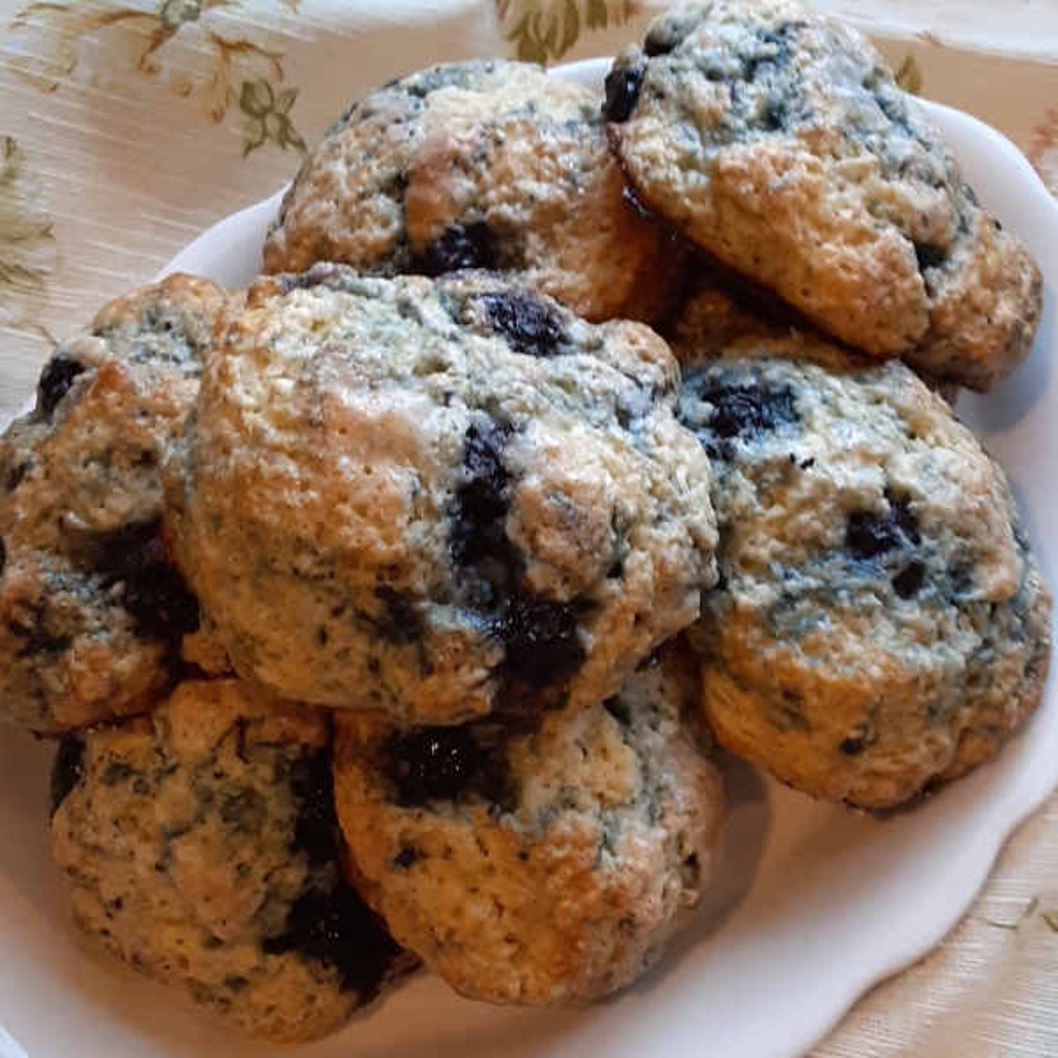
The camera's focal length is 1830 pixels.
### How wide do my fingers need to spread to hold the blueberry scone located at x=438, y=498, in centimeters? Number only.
7.8

